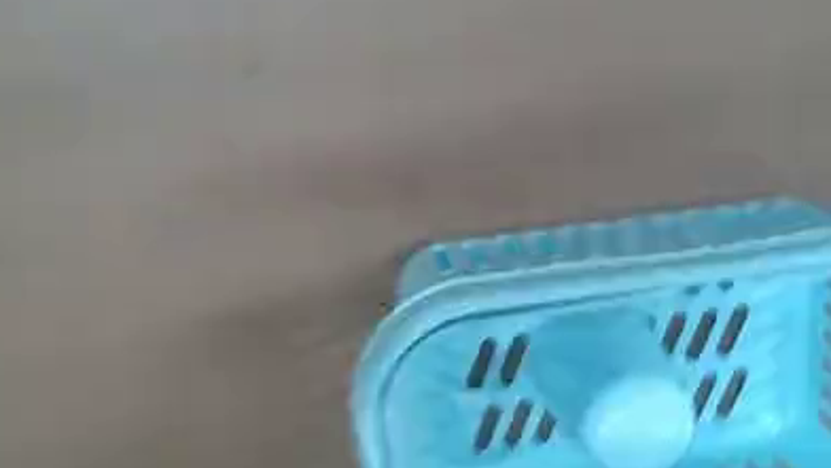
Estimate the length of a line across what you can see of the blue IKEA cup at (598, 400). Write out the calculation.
Physical size ≈ 6.3 cm
Opposite edges: (560, 423), (668, 361)
Size in pixels = √((668 − 560)² + (423 − 361)²) = 125 px
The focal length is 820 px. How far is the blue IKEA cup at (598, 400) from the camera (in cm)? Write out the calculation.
Depth = focal length × physical size ÷ size in pixels = 820 × 6.3 ÷ 125 = 41.3 cm
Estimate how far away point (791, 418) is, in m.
0.49
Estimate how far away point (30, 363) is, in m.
0.46
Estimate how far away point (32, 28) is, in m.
0.40
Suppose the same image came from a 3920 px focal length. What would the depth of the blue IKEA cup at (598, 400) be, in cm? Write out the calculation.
Depth = focal length × physical size ÷ size in pixels = 3920 × 6.3 ÷ 125 = 197.6 cm
